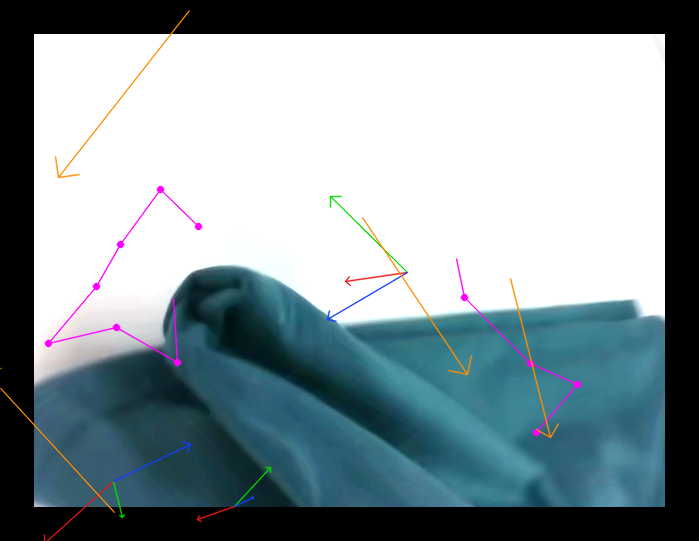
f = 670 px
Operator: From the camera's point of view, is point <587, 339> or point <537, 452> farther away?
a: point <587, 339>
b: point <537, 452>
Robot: a
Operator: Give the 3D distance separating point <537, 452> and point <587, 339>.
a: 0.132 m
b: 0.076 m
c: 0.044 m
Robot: a
